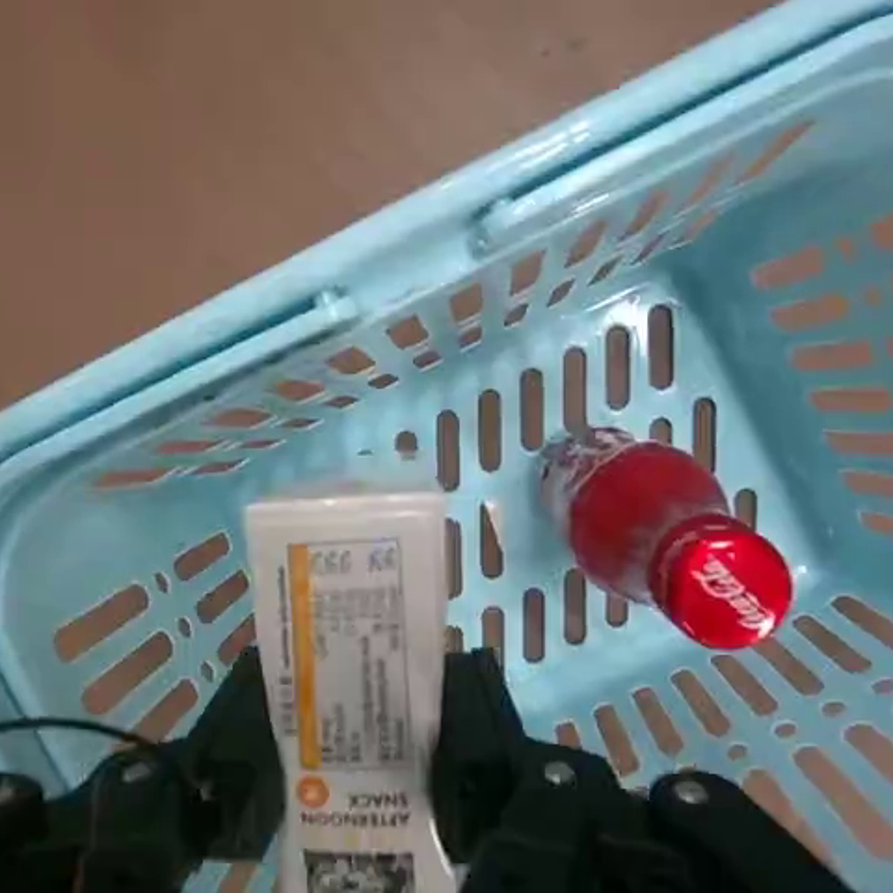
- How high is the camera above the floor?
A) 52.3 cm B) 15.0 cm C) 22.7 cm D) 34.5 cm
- D) 34.5 cm
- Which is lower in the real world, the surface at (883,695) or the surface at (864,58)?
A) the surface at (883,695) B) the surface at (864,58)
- A) the surface at (883,695)
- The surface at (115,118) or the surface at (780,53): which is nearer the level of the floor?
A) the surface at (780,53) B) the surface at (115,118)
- B) the surface at (115,118)
